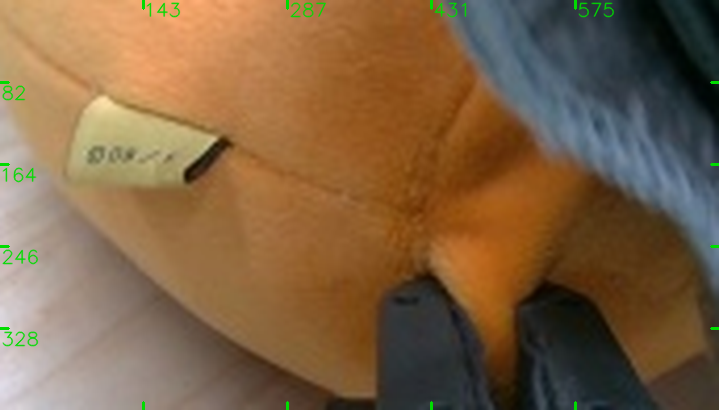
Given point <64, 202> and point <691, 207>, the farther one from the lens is point <64, 202>.
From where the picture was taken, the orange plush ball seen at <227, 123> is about 11 cm away.
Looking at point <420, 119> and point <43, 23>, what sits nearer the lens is point <420, 119>.
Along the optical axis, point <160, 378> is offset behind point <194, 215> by 4 cm.
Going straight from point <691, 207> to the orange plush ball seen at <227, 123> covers 5 cm.
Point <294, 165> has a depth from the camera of 11 cm.
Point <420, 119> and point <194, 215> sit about 3 cm from each other.
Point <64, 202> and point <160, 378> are 4 cm apart.
